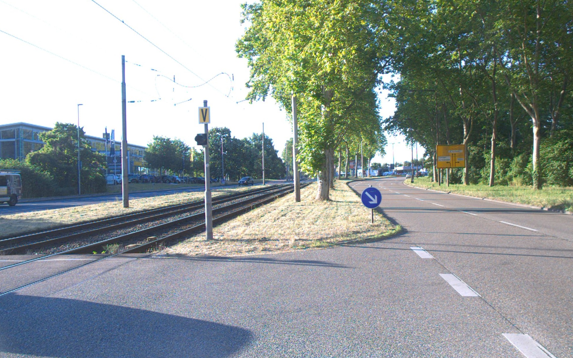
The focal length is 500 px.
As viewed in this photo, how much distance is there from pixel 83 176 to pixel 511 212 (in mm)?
51777

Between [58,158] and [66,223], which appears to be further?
[58,158]

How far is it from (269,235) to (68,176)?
173 feet

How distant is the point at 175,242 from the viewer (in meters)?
13.4

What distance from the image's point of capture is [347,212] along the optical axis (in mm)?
18478

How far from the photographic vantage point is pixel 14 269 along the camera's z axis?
8986mm

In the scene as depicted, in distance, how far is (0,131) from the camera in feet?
245

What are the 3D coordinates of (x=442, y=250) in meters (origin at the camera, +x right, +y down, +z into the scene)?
(3.14, 1.38, 9.94)

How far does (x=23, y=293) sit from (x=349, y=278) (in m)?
4.62

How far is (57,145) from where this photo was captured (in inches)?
2291

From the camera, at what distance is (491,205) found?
79.4 feet

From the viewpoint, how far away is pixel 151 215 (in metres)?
24.5

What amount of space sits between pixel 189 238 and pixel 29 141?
7321cm

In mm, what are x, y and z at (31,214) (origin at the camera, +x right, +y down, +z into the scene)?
(-12231, 1605, 24040)

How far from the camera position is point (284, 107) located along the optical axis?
46.3 meters

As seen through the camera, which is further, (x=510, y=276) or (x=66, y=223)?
(x=66, y=223)

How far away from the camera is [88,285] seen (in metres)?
7.37

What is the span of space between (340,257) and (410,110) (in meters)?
63.8

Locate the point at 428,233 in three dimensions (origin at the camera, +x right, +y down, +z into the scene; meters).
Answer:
(3.74, 1.37, 13.02)

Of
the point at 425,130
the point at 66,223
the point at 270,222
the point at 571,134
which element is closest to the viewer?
the point at 270,222

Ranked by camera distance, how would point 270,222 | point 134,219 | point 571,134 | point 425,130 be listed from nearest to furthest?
point 270,222, point 134,219, point 571,134, point 425,130

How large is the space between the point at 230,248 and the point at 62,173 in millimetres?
53402
